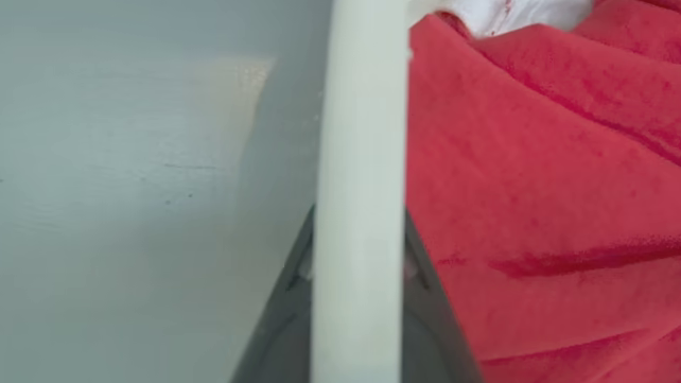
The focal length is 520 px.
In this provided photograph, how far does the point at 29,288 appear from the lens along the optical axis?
0.226 meters

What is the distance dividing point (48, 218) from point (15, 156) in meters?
0.029

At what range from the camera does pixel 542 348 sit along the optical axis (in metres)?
0.166

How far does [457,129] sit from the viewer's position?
179 mm

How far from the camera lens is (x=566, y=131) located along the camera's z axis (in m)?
0.179

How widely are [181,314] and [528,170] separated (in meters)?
0.165

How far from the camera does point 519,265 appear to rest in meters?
0.183

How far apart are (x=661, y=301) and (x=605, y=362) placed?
0.028 metres

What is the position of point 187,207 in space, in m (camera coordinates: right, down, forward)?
(-0.069, 0.007, 0.237)

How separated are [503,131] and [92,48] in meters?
0.174

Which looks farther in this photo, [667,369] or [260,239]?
[260,239]

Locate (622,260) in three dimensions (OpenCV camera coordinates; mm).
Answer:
(100, 25, 180)

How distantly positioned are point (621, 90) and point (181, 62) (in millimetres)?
178

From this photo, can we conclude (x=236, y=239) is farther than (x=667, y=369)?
Yes

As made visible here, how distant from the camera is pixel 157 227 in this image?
236 millimetres

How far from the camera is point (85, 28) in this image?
8.86 inches

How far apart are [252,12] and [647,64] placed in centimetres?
16.1

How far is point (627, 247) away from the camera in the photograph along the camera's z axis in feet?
0.588

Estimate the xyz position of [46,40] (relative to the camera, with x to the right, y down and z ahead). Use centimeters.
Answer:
(-12.5, -6.4, 22.2)

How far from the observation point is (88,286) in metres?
0.232
